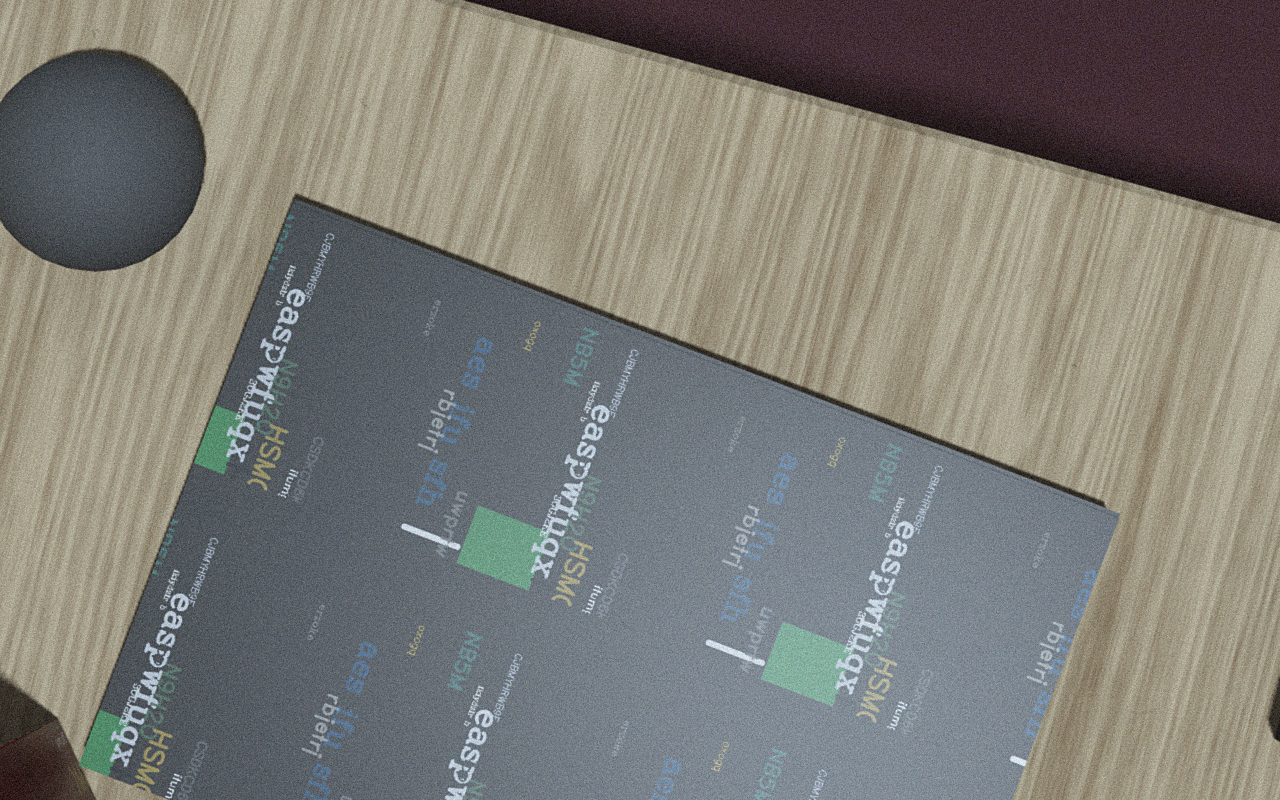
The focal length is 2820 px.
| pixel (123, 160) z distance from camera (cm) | 53.5 |
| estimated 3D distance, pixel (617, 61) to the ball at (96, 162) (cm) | 11.0 |
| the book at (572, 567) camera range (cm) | 56.0 |
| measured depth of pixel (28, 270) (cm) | 57.6 |
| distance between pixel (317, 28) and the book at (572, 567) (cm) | 12.2 |
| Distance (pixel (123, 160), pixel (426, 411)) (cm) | 7.7 |
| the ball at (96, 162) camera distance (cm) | 53.4 |
